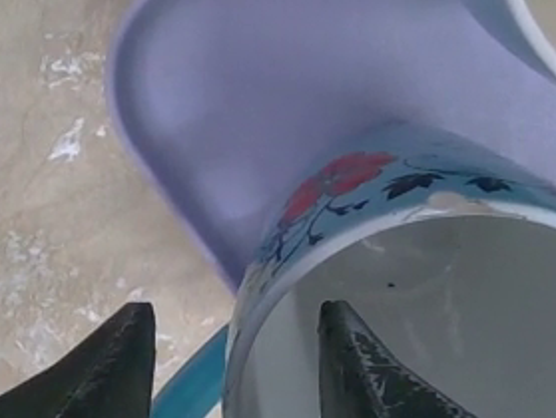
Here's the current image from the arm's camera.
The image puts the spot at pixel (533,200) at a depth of 13 cm.
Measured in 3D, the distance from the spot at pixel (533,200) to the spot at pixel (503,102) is 10 cm.
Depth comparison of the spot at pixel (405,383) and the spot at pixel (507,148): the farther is the spot at pixel (507,148).
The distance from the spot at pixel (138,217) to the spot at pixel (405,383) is 15 cm.
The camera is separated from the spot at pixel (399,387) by 10 cm.
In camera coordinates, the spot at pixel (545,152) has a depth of 23 cm.
